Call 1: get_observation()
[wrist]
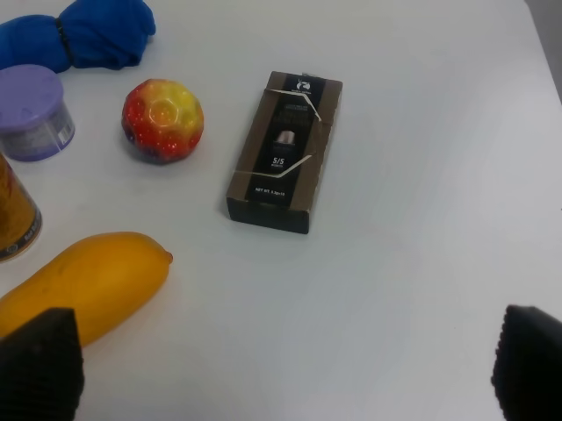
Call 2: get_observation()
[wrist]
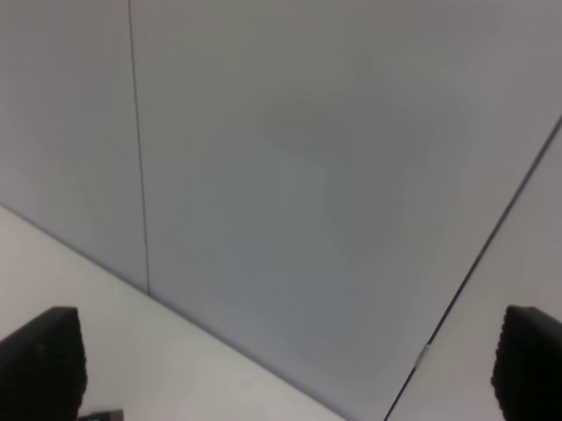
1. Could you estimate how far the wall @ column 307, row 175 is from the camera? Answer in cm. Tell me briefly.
Around 50.2 cm.
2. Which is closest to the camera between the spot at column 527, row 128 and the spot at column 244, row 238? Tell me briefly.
The spot at column 527, row 128.
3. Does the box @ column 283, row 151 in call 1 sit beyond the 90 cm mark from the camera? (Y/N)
N
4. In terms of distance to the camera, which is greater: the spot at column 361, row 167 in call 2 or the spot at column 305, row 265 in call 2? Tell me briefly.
The spot at column 305, row 265 in call 2 lies farther out.
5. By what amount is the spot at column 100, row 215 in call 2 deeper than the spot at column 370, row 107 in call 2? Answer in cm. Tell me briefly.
Around 35.0 cm deeper.
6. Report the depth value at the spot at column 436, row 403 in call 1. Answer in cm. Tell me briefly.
Close to 36.3 cm.
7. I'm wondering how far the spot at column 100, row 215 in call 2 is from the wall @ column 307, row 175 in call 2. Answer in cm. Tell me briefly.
Looks like 39.7 cm.
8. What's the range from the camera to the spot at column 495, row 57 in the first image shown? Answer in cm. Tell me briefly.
Around 58.5 cm.
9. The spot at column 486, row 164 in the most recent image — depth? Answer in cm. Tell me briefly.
It's about 39.8 cm away.
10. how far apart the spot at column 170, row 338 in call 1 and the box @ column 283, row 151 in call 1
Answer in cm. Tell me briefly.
They're about 17.7 cm apart.
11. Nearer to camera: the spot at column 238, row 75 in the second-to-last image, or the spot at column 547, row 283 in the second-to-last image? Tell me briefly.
The spot at column 547, row 283 in the second-to-last image, I think.
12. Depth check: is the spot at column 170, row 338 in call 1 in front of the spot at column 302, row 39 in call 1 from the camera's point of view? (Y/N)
Y
